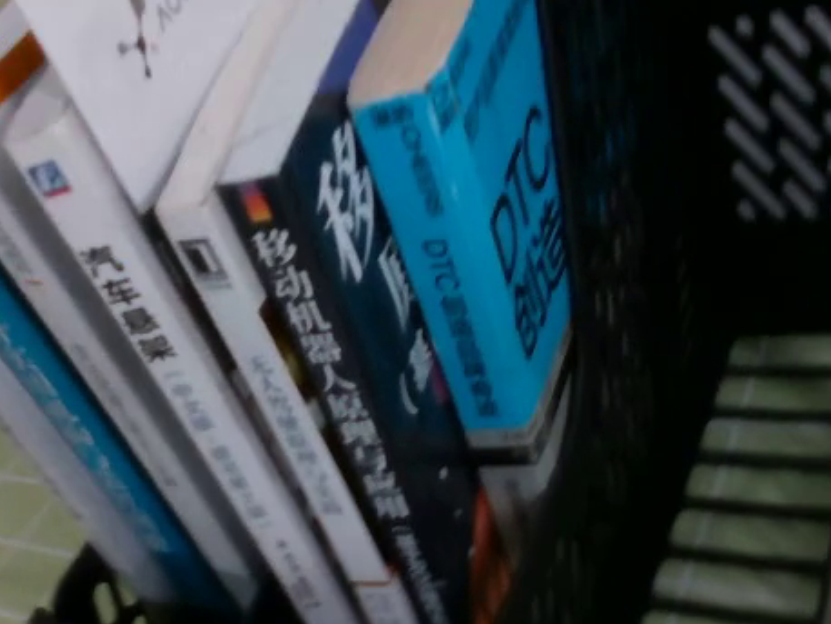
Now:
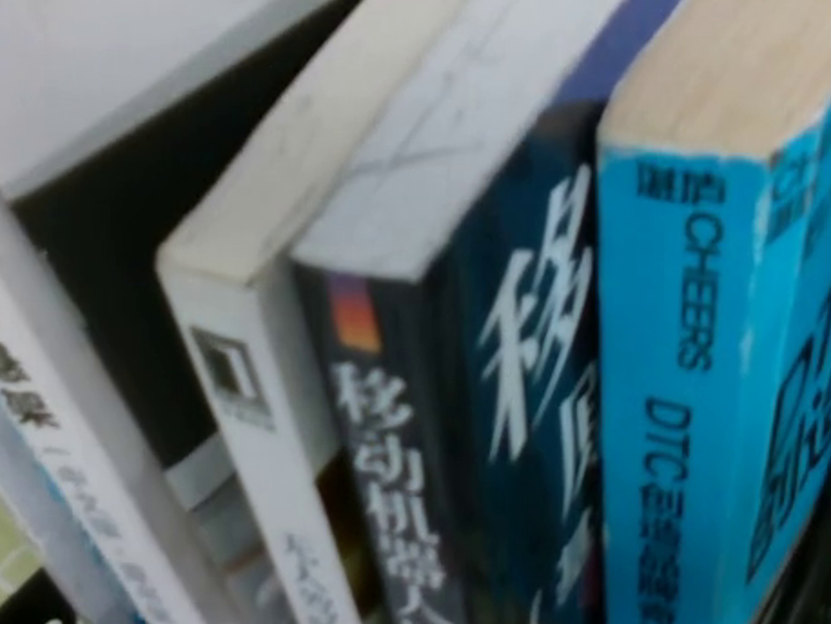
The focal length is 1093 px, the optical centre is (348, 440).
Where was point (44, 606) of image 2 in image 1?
[81, 570]
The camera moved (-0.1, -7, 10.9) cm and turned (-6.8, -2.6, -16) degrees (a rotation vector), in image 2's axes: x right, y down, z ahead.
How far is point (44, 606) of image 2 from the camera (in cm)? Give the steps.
In image 1: (81, 570)
Lens distortion: small
With the camera's turn undone = (81, 570) rotated by (6.8, 2.6, 16) degrees = (126, 370)
Shift in y = 370 - 606 = -236 px
Pixels from centre = 370 - 440 = -70 px
Depth = (focal length * move down - pixels from centre * move ahead) / shift = (1093 * (-7) - (-70) * 10.9) / (-236) = (-7651 - (-763)) / (-236) = -6888 / (-236) = 29.2 cm
